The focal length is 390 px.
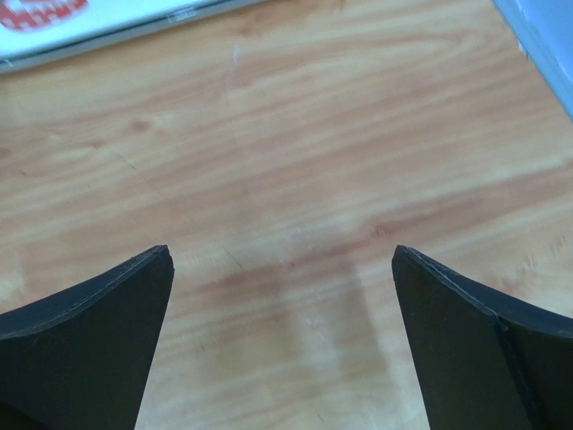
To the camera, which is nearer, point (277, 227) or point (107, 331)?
point (107, 331)

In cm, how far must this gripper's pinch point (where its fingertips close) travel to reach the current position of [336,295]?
7.0

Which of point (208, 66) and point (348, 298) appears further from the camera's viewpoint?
point (208, 66)

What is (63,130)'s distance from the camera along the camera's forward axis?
23.6 cm

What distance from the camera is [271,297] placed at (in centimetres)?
20.6

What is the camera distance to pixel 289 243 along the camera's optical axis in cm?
21.6

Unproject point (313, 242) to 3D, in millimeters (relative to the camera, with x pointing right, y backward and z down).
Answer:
(15, -217, 15)

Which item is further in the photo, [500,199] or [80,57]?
[80,57]

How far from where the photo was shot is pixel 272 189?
0.743 feet

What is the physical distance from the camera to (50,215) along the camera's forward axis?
8.58 inches

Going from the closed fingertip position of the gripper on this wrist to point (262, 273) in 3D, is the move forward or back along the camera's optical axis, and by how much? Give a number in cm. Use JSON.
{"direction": "forward", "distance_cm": 6.1}

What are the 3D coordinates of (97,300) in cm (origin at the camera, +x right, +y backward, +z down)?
(-4.6, -9.3, 2.1)

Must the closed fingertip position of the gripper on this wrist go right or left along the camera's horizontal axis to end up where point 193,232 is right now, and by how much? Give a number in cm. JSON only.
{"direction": "left", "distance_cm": 5.1}

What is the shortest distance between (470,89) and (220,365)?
0.229 meters

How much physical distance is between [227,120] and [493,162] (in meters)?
0.166

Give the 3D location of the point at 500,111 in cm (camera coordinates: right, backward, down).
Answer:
(13.8, -24.8, -6.7)

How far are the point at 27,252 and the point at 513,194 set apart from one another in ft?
0.926

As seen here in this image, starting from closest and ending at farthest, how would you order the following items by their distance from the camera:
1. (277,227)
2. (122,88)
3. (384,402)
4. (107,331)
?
(107,331)
(384,402)
(277,227)
(122,88)

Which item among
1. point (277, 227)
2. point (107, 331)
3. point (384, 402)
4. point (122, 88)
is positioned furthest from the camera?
point (122, 88)

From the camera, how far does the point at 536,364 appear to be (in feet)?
0.214

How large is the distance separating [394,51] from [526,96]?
9.1cm

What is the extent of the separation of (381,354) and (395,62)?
186 millimetres

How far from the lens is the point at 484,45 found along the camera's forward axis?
26.4 cm

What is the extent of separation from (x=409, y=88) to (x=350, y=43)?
52mm

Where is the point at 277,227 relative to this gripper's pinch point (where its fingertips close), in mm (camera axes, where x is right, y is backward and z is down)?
(-4, -69, -9)

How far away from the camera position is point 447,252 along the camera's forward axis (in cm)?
21.6

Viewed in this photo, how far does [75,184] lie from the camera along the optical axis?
0.224 metres
